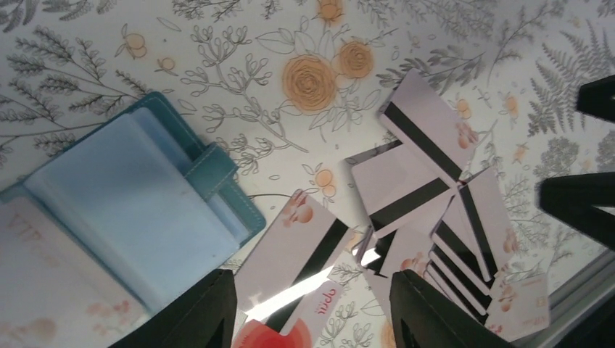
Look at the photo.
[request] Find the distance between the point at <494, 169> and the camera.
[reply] 10.8 inches
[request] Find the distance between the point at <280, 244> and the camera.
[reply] 8.2 inches
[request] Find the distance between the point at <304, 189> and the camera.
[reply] 8.4 inches
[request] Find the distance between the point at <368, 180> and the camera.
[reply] 8.7 inches
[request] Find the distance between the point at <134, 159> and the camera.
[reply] 6.5 inches
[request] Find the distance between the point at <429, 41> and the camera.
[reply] 9.8 inches
